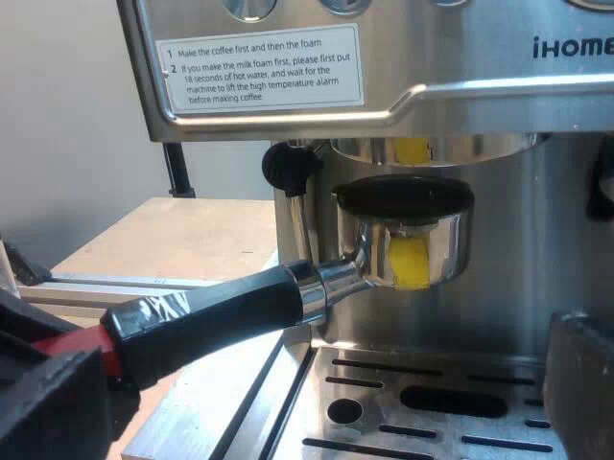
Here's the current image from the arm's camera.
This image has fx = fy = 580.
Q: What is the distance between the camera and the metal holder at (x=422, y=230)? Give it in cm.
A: Close to 24.1 cm.
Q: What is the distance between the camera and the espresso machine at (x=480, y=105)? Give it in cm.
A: Close to 18.0 cm.
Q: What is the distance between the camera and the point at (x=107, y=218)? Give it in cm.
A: Close to 145.4 cm.
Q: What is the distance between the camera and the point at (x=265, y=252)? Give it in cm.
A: Close to 63.3 cm.
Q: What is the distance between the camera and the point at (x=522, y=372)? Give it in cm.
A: Close to 33.2 cm.
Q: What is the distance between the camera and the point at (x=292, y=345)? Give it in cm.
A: Close to 38.4 cm.
